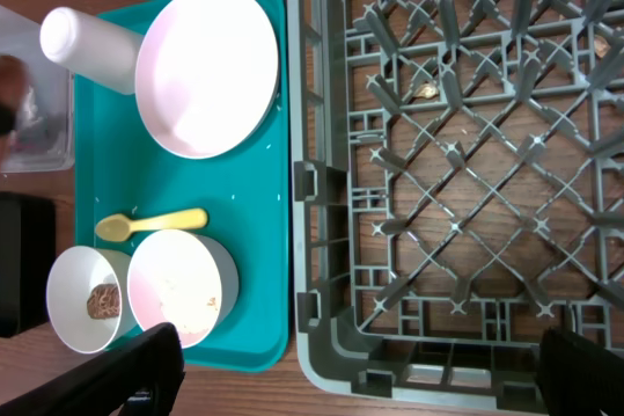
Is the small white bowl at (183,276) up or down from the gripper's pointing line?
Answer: down
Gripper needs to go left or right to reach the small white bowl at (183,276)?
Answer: left
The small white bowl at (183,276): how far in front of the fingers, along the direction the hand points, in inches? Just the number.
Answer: 10.4
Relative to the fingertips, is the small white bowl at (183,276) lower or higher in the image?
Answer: higher
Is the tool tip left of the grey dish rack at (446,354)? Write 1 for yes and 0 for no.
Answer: 1
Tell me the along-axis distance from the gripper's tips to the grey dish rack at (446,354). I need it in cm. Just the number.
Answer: 16.3
